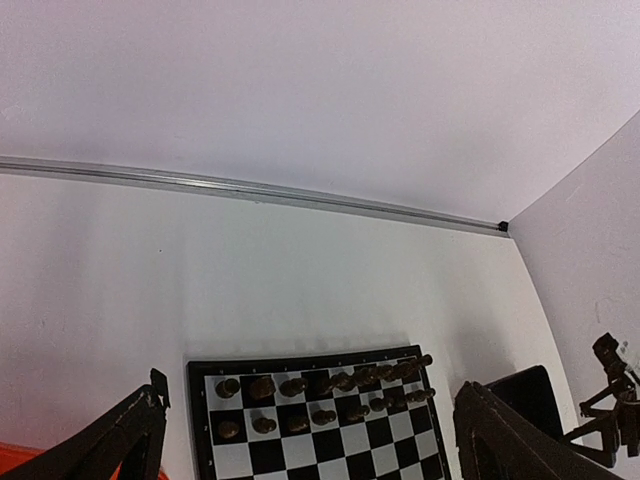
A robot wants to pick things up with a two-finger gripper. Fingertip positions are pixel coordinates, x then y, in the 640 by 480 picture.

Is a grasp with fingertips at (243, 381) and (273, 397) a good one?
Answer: Yes

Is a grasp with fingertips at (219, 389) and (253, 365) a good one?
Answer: No

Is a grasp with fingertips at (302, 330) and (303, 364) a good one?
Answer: No

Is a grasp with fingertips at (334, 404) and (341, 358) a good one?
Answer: Yes

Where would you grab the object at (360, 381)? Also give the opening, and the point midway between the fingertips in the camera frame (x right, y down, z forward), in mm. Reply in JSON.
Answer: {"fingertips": [[338, 365], [343, 397]], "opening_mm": 33, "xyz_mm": [30, 145, 313]}

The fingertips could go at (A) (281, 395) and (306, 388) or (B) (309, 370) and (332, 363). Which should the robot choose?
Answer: A

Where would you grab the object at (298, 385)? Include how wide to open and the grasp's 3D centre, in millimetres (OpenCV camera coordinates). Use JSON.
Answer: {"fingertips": [[273, 390], [309, 384]], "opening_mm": 38, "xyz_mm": [-17, 145, 301]}

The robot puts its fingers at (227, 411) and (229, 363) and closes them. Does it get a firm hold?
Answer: Yes

